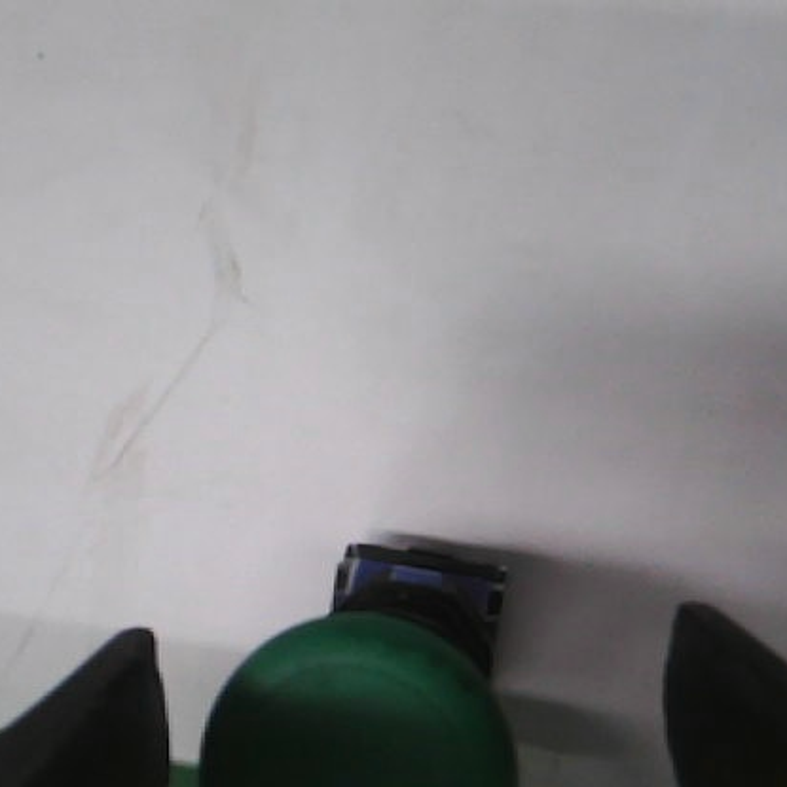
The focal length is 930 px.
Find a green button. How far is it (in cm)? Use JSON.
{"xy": [359, 759], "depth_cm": 11.3}
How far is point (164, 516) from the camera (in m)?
0.197
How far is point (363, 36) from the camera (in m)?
0.193
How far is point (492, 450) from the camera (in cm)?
18.9
